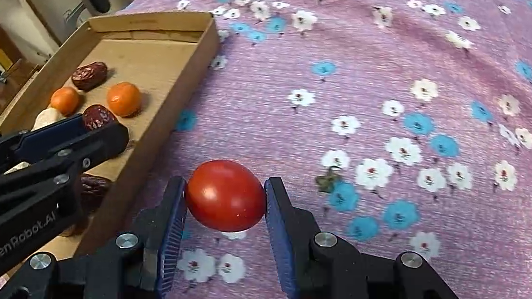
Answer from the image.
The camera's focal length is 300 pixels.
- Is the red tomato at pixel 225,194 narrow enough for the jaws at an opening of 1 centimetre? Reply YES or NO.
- NO
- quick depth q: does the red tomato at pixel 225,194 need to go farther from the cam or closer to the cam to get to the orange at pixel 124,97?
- Farther
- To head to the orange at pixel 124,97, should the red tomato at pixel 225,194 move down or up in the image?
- Up
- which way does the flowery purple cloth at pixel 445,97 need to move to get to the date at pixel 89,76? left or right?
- Left
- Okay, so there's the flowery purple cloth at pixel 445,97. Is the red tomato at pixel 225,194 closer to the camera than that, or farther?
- Closer
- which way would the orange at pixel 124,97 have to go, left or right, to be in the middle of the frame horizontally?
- Right
